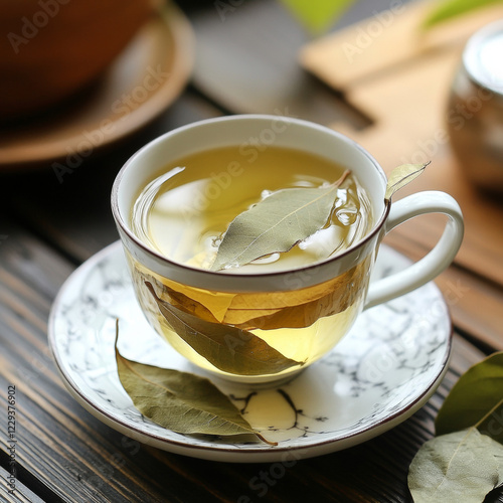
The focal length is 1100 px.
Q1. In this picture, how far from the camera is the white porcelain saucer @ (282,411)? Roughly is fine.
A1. 0.40 meters

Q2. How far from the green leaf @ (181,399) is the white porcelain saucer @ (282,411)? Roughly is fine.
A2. 0.04 meters

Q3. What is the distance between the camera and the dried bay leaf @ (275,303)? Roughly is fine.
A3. 0.37 meters

